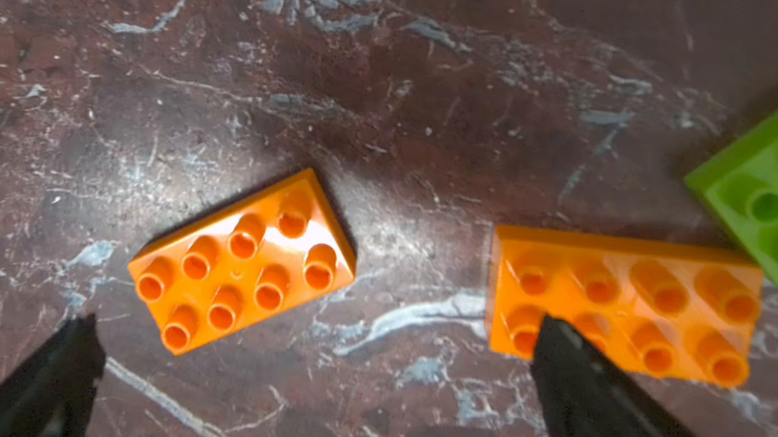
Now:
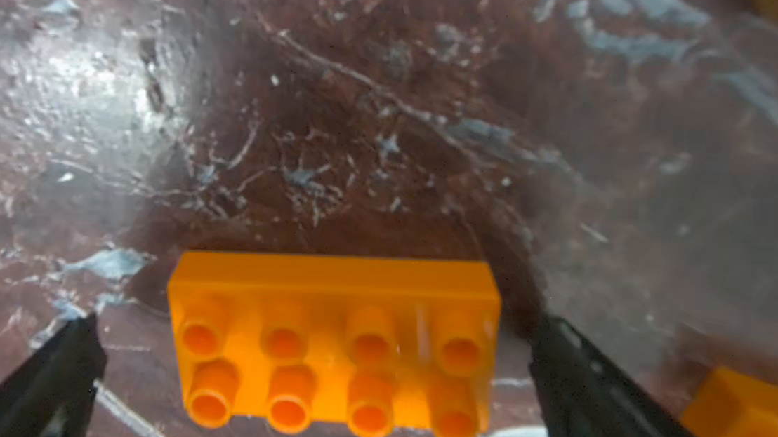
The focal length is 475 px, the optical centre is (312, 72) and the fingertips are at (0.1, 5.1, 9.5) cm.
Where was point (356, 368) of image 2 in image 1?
[254, 272]
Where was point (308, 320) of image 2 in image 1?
[210, 248]
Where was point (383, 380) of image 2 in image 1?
[270, 270]
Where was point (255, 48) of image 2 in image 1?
[144, 86]
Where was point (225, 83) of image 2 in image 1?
[132, 112]
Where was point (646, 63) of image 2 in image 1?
[360, 31]
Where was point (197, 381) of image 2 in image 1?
[165, 321]
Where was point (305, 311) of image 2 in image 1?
[207, 243]
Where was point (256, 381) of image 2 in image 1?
[199, 308]
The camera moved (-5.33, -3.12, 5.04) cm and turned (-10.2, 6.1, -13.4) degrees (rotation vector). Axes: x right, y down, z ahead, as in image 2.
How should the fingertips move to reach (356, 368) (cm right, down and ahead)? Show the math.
Match in image 1: (254, 272)
Lens distortion: small
With the camera's turn undone = (254, 272) rotated by (10.2, -6.1, 13.4) degrees = (173, 159)
Shift in y = 159 - 368 = -209 px
Pixels from centre = 159 - 72 = 87 px
Depth = (focal length * move down - pixels from centre * move ahead) / shift = (475 * (-3.12) - 87 * 5.04) / (-209) = (-1482 - 438.48) / (-209) = -1920.48 / (-209) = 9.2 cm
Right of the camera: about 0.8 cm
Down from the camera: about 5.4 cm
From the fingertips = (right, down, depth) - fingertips = (0.8, 5.4, 9.2) - (0.1, 5.1, 9.5) = (0.7, 0.3, -0.3) cm
Between the fingers? yes
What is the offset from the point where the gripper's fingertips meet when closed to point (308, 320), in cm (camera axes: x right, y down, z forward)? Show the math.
Match in image 1: (210, 248)
Lens distortion: small
With the camera's turn undone = (210, 248) rotated by (10.2, -6.1, 13.4) degrees = (133, 128)
Shift in y = 128 - 320 = -192 px
Pixels from centre = 128 - 72 = 56 px
Depth = (focal length * move down - pixels from centre * move ahead) / shift = (475 * (-3.12) - 56 * 5.04) / (-192) = (-1482 - 282.24) / (-192) = -1764.24 / (-192) = 9.2 cm
Right of the camera: about -0.1 cm
Down from the camera: about 4.5 cm
From the fingertips = (right, down, depth) - fingertips = (-0.1, 4.5, 9.2) - (0.1, 5.1, 9.5) = (-0.2, -0.6, -0.3) cm
Between the fingers? yes
